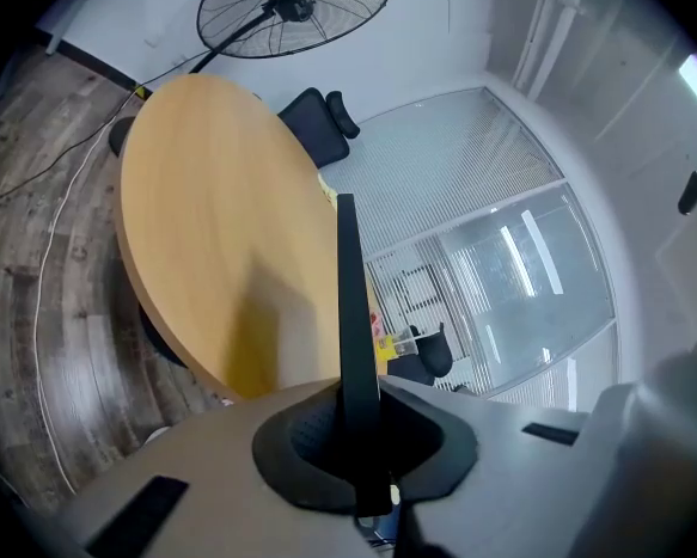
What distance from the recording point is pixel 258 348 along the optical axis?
159 mm

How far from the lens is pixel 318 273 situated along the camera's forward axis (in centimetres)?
37.2

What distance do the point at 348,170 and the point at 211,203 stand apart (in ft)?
4.117

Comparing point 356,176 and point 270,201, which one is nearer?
point 270,201

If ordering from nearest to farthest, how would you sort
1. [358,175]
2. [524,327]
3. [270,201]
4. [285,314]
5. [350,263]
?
[350,263] → [285,314] → [270,201] → [524,327] → [358,175]

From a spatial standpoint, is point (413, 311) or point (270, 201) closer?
point (270, 201)

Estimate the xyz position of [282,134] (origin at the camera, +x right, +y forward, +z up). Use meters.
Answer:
(-0.227, 0.506, 0.491)

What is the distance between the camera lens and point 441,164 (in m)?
1.002

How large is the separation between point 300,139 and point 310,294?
1185 mm

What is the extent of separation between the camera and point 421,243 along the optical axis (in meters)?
1.033

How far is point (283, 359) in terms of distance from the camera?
18.3 centimetres

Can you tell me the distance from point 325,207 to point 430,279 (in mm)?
719

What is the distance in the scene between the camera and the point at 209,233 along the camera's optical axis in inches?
6.03

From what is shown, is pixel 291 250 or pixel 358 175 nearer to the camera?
pixel 291 250

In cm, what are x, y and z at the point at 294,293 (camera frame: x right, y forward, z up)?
(-7.9, 25.9, -2.1)

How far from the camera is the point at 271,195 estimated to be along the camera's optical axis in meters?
0.302

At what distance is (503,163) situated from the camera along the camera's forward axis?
0.870 m

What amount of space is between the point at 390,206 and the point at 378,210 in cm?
8.1

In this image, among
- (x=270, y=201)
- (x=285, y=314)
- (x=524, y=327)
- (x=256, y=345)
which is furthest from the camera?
(x=524, y=327)

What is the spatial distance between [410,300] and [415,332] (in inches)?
13.06

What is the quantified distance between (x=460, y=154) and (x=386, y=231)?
2.542 ft

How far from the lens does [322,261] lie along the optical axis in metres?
0.421

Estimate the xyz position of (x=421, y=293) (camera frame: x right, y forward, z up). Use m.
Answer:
(0.432, 1.015, -0.084)
